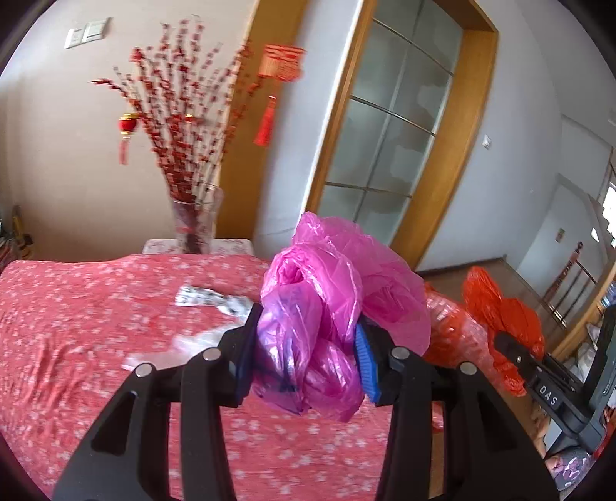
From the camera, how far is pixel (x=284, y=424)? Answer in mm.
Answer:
I'd estimate 201 millimetres.
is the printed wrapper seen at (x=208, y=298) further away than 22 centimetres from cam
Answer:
Yes.
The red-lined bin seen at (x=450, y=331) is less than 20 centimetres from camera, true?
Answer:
No.
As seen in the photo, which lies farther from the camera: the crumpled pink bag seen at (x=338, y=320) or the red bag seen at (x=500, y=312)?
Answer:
The red bag, it's more distant.
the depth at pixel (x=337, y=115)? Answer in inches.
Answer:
Depth: 30.8 inches.
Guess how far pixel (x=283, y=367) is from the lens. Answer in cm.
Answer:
8.3 centimetres, roughly.
